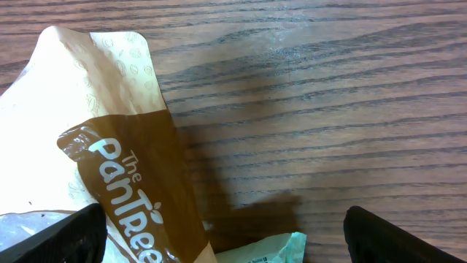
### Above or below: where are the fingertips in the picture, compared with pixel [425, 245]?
above

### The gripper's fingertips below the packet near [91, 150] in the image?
yes

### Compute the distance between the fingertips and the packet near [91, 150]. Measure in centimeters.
5.9cm

